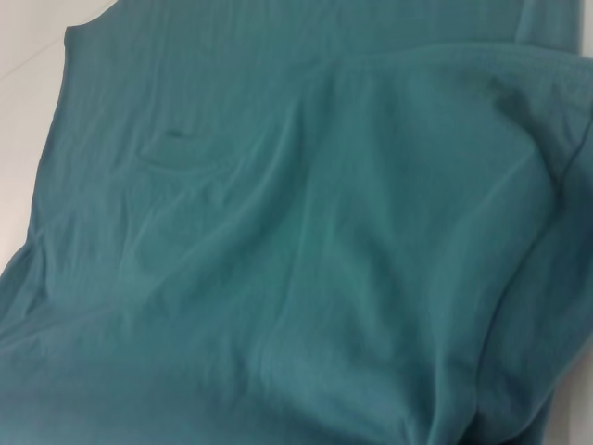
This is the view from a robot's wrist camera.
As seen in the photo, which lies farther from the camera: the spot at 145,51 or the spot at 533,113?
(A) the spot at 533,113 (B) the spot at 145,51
B
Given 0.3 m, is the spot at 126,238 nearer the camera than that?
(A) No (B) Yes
A
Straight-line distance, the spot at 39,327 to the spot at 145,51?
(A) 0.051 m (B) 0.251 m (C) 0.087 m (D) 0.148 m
B
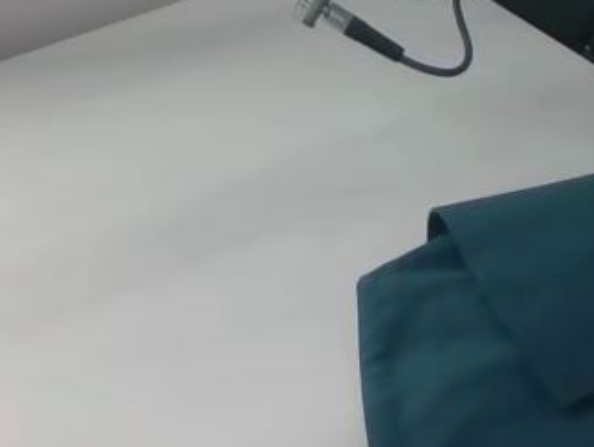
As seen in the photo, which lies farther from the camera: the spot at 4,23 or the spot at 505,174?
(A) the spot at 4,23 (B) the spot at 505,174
A
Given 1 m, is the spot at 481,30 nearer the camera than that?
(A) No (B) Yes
B
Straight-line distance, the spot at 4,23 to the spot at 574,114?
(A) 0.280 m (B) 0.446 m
B
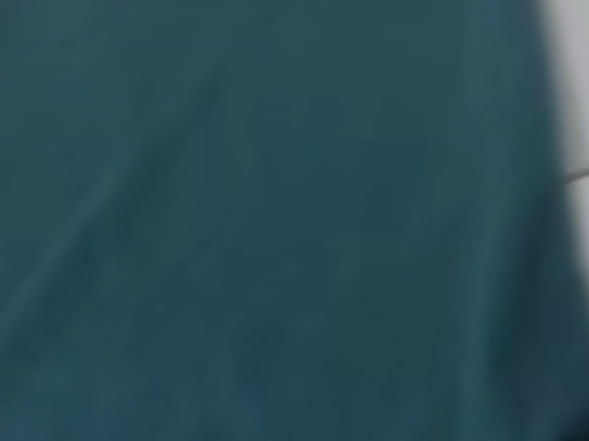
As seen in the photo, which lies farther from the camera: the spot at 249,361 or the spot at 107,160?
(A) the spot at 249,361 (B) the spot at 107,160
B
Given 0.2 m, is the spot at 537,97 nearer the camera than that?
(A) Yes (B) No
B
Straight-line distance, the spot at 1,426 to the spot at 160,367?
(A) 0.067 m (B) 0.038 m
A
